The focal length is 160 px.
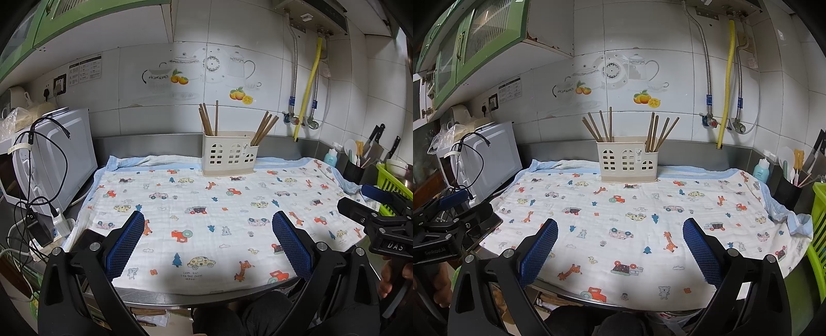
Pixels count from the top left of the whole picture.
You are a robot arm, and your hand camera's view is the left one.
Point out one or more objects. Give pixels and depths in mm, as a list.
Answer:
- printed cloth [232, 207]: 406 mm

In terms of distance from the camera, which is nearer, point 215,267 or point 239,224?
point 215,267

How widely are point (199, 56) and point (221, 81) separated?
0.421 feet

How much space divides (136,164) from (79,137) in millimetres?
247

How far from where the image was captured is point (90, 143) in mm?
450

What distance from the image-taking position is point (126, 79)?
464mm

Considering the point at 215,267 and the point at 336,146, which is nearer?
the point at 215,267

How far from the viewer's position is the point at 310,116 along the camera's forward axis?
62.0 centimetres

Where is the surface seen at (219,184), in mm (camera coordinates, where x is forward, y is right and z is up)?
(497, 35, -54)

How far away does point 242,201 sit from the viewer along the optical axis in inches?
16.90

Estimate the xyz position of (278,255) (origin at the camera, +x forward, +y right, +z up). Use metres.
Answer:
(0.268, 0.145, -0.181)

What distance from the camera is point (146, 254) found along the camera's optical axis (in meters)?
0.257

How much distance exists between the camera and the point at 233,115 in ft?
1.987

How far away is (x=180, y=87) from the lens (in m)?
0.522

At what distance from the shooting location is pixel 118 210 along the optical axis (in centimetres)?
35.2

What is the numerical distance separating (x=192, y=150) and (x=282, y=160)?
42.2 centimetres

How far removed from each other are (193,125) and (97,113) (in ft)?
1.325

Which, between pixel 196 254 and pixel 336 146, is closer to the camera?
pixel 196 254
